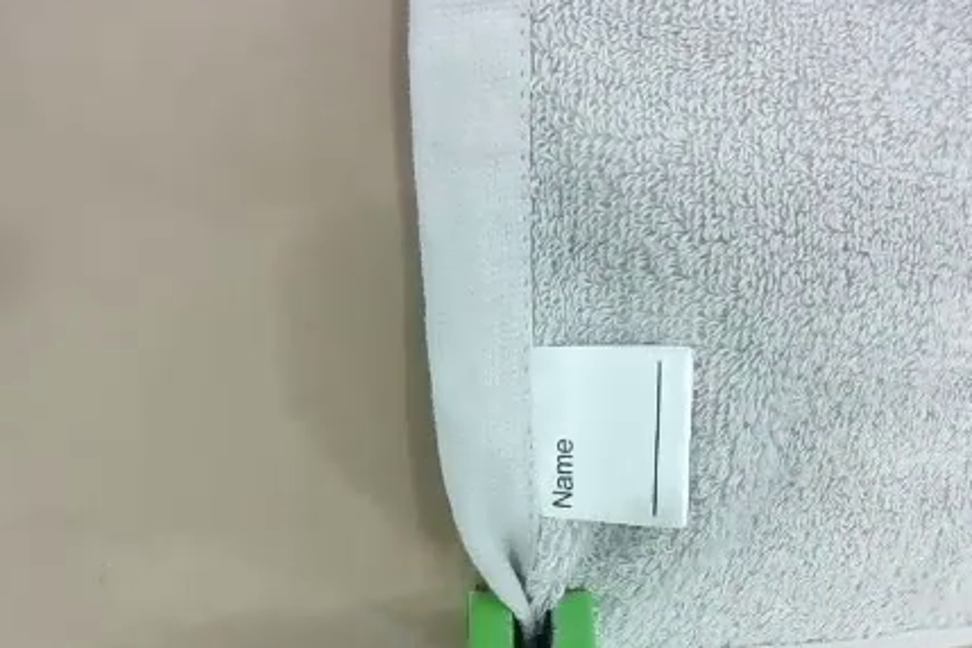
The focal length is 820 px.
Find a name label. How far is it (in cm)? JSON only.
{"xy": [612, 436], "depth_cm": 14.2}
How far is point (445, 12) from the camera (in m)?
0.114
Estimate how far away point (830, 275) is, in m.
0.135
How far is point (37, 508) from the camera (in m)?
0.141
